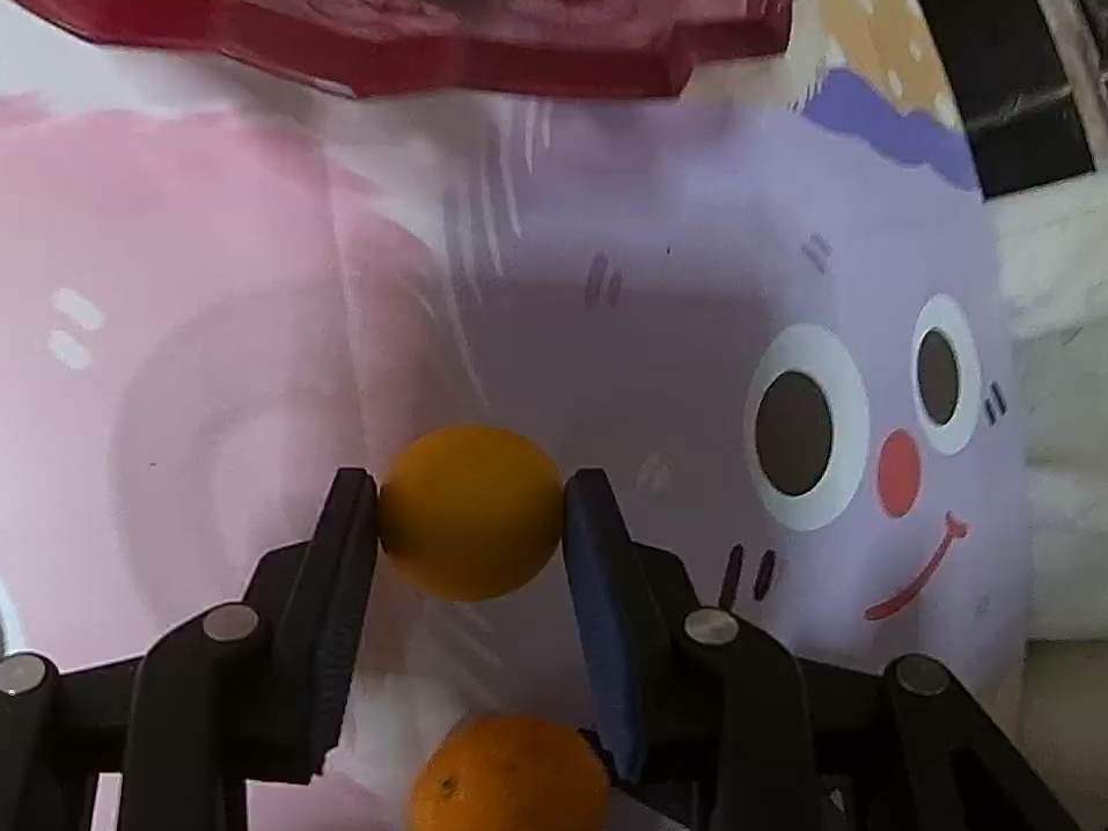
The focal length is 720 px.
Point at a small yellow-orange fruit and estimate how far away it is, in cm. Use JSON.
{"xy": [470, 513], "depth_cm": 11.1}
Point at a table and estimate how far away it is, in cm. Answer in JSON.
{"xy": [233, 279], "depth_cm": 14.8}
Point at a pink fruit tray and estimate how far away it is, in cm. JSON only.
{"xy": [464, 36], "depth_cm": 10.0}
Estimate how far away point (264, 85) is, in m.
0.157
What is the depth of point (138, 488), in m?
0.134
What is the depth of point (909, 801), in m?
0.047
